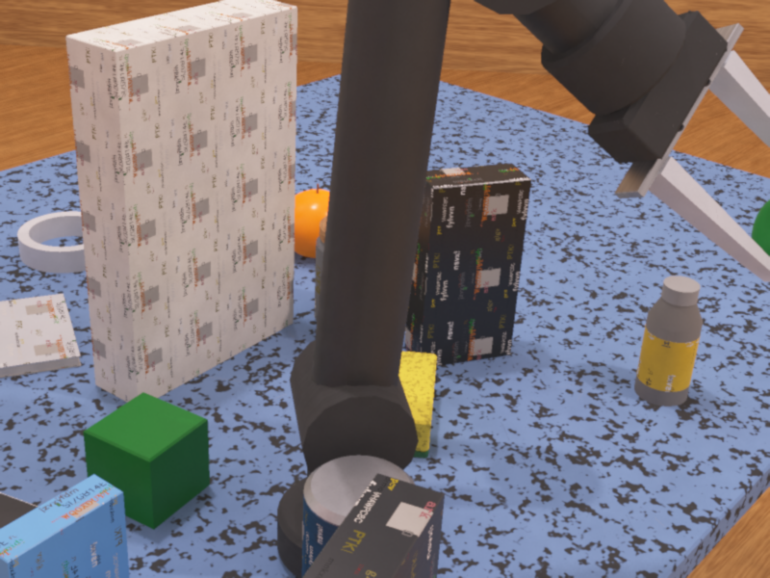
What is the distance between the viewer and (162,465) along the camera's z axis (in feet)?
2.500

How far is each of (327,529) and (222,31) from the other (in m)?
0.412

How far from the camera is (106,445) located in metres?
0.767

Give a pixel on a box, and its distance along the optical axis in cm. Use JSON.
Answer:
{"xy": [468, 263], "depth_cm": 94.9}

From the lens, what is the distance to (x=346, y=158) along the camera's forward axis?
619mm

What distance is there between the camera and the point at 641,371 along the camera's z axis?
0.953m

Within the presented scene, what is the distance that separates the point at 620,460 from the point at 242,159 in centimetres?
39.1

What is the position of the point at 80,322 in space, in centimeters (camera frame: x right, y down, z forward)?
(-28.3, 3.1, 102.6)

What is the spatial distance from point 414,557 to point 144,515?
1.047 ft

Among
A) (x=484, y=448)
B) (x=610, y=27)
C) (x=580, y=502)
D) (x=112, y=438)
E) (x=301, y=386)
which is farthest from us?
(x=484, y=448)

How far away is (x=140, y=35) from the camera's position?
0.805 metres

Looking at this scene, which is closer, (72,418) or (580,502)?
(580,502)

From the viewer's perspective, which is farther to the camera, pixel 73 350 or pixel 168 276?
pixel 73 350

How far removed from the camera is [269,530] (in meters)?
0.784

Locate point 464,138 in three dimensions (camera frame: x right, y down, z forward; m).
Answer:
(0.109, -0.207, 1.518)

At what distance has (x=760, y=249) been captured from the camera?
68.7 centimetres

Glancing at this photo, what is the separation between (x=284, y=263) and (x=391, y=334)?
35.1 centimetres

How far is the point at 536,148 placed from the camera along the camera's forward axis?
149.5cm
